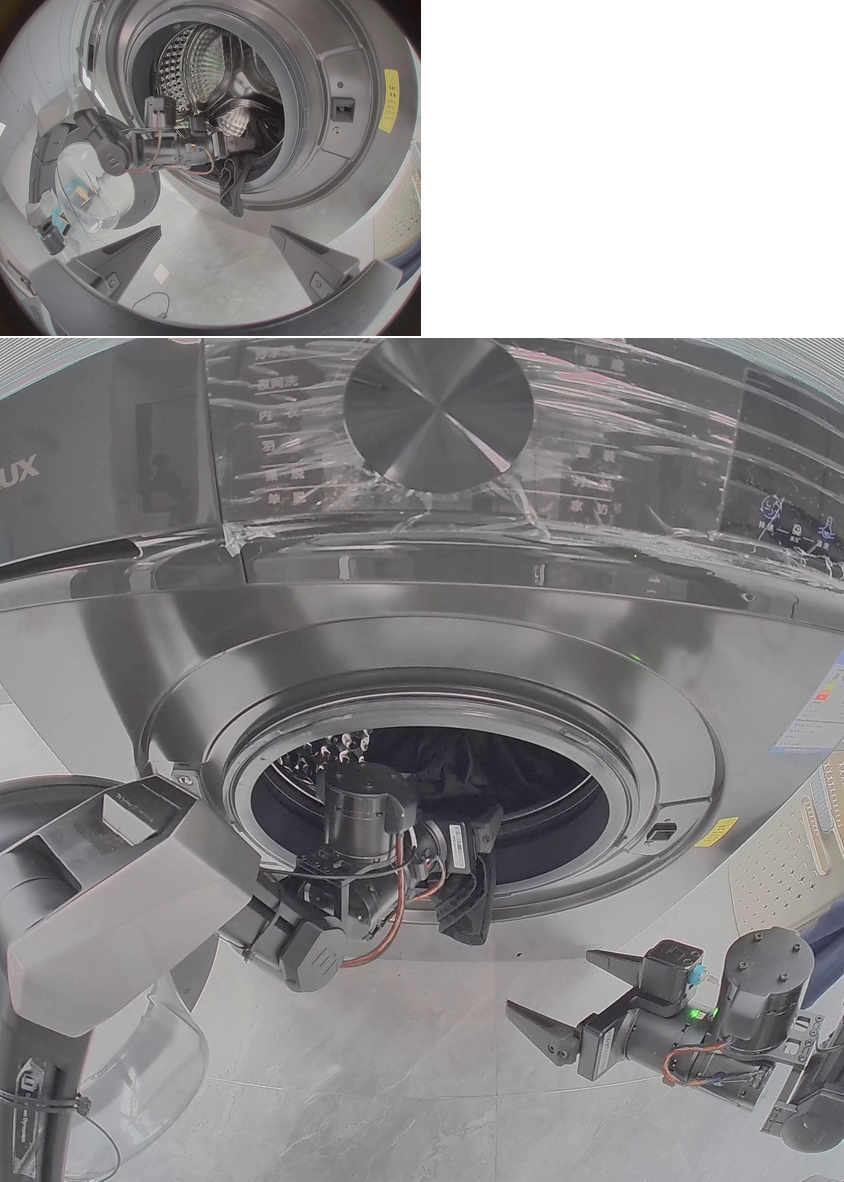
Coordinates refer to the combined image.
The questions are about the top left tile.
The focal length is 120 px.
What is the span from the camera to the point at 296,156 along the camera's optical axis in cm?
11.4

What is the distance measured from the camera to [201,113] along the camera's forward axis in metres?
0.506

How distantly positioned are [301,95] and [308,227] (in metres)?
0.264

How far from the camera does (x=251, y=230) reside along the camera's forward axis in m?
0.404

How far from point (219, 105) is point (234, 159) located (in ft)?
1.025

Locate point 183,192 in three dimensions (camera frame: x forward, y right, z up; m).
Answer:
(0.466, -0.109, -0.101)

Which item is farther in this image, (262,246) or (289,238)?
(262,246)

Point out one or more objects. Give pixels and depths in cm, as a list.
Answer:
- door lip (268, 192): 18.6 cm

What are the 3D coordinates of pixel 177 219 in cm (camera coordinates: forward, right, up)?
(63.9, -19.6, -30.1)

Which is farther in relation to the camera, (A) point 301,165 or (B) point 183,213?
(B) point 183,213

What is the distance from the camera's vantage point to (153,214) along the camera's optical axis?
2.460 ft

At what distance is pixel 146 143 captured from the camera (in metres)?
0.170

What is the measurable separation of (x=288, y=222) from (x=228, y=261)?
31.3 cm

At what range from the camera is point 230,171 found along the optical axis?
0.707 feet

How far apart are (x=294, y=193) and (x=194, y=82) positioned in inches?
19.63

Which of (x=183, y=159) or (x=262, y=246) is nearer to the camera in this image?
(x=183, y=159)

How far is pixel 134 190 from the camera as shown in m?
0.332

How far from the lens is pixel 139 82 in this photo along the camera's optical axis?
0.564 feet
